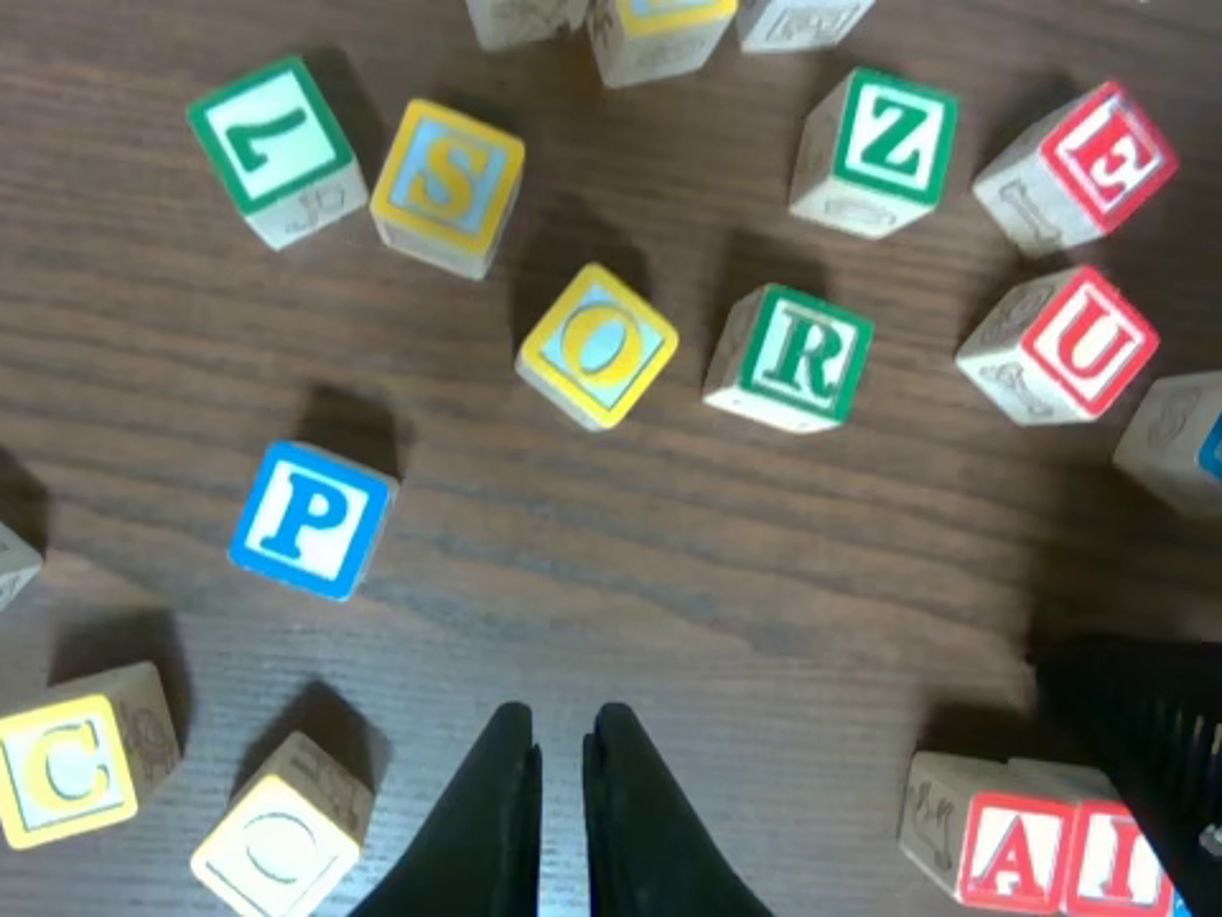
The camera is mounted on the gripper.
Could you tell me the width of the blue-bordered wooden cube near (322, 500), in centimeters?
3.0 cm

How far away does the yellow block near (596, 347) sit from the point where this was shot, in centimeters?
20.1 cm

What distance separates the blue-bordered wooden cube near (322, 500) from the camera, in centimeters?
19.4 cm

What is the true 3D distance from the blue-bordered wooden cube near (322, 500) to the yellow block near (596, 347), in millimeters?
75 mm

